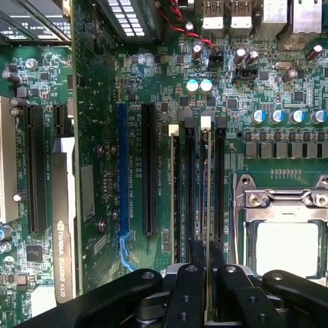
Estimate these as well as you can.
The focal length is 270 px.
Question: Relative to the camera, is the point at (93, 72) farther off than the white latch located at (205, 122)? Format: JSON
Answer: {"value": false}

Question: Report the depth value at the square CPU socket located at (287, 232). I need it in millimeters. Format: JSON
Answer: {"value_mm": 179}

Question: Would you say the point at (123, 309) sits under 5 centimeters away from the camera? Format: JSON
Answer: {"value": false}

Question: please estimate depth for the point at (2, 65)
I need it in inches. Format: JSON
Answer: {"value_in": 7.9}

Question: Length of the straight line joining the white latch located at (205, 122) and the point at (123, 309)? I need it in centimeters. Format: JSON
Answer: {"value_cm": 11.6}

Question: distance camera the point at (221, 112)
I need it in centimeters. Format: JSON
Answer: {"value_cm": 18.6}

